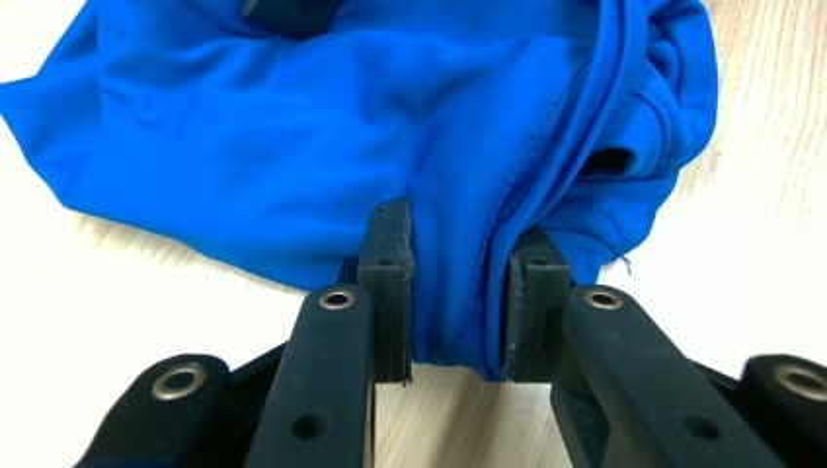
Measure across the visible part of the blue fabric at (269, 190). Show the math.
Actual span: about 15.4 cm
Edge pixels: (53, 190), (669, 190)
Span in the image = 669 - 53 = 616 px
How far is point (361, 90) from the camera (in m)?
0.114
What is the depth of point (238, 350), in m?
0.111
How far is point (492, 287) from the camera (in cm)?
8.3
